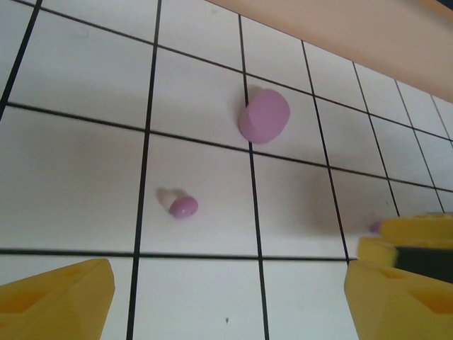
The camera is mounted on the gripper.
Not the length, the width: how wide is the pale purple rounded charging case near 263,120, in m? Approximately 0.041 meters
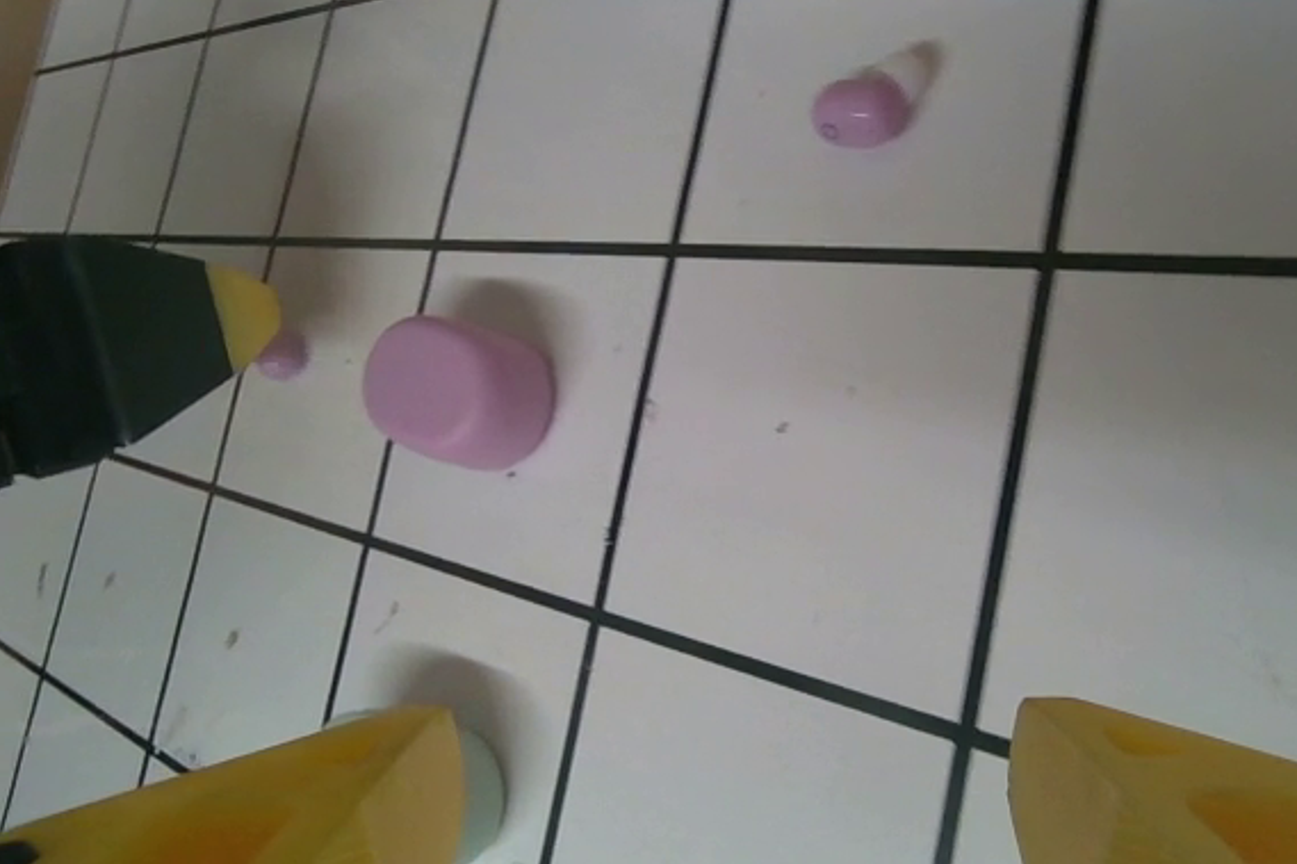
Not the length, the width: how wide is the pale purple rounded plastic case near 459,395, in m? Approximately 0.037 meters
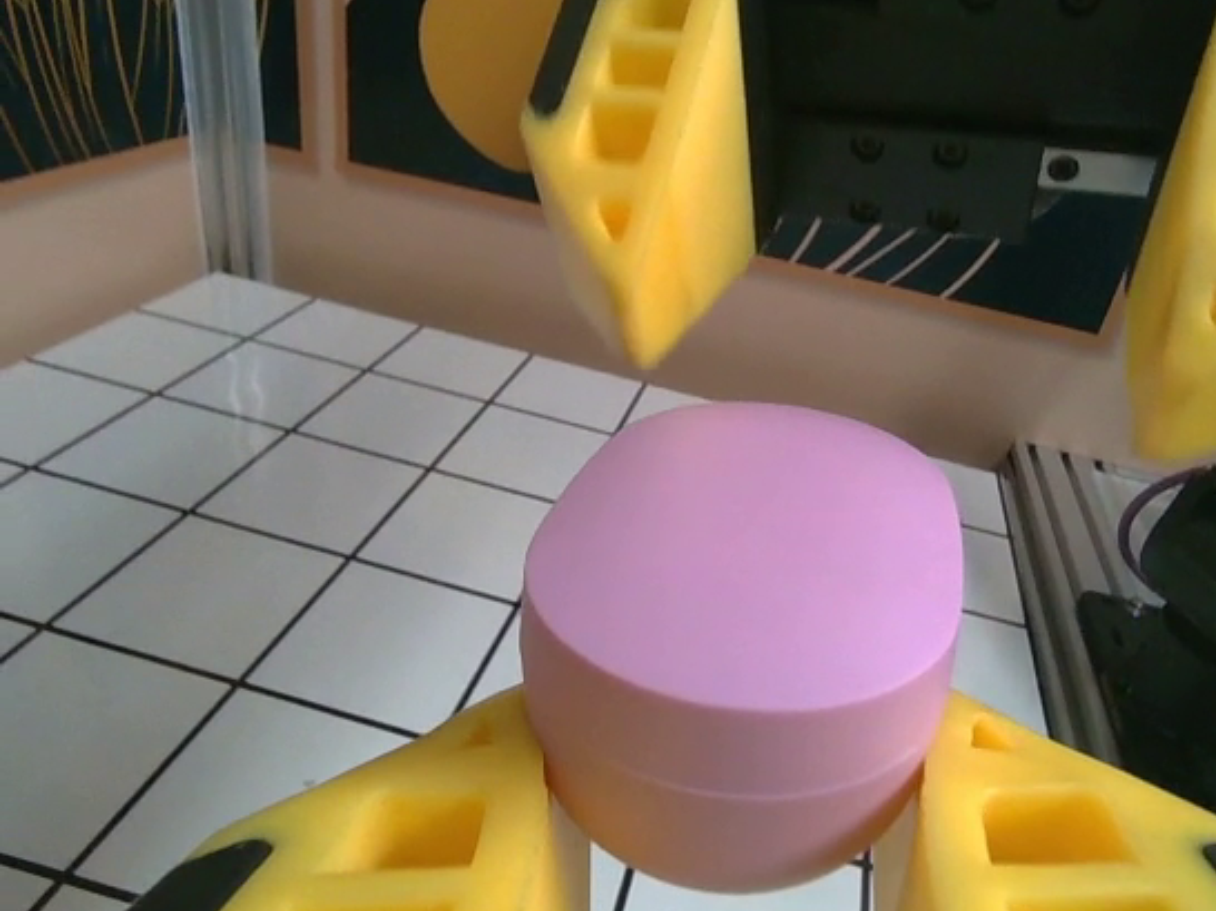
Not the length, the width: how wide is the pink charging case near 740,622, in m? Approximately 0.035 meters
